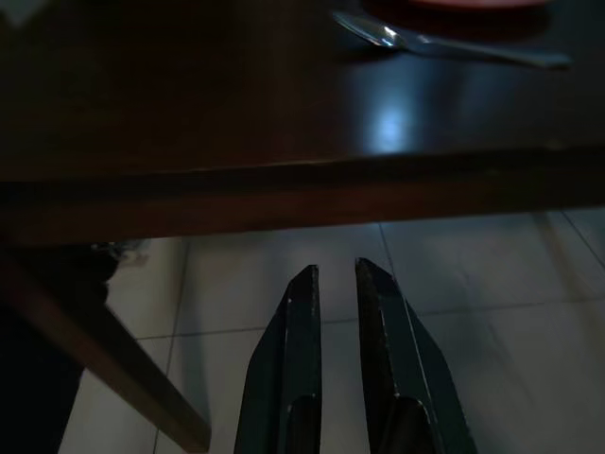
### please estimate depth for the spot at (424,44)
Around 0.272 metres.

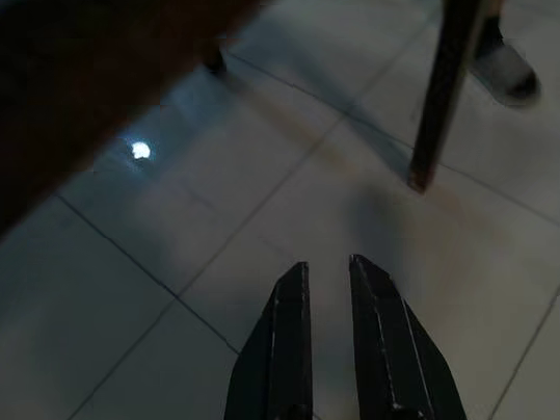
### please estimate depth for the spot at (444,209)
Around 0.830 metres.

